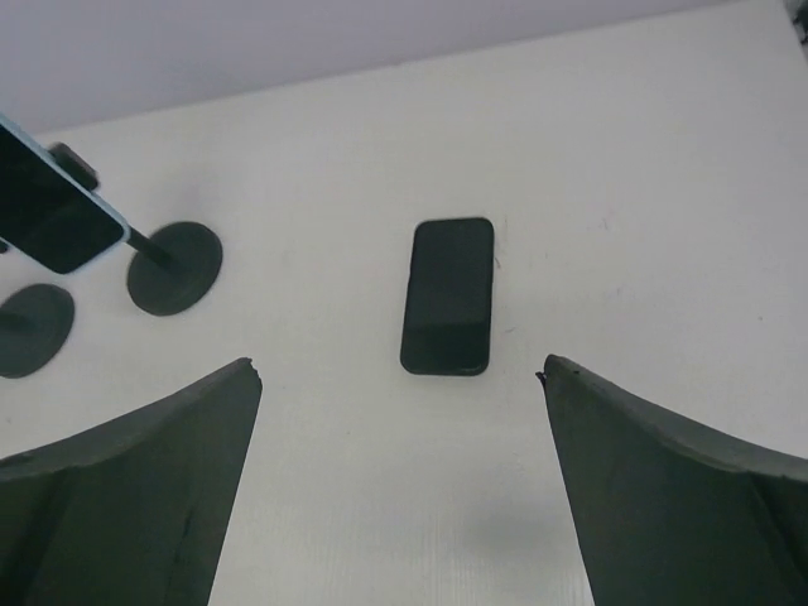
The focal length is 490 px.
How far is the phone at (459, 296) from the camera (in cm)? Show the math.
Physical span ≈ 7.5 cm
Edges: (408, 294), (491, 298)
Apparent span = √((491 - 408)² + (298 - 294)²) = 83 px
Distance = focal length × physical span / apparent span = 490 × 7.5 / 83 = 44.3 cm
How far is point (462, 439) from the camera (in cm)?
38.9
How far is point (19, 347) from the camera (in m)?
0.533
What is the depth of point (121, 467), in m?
0.079
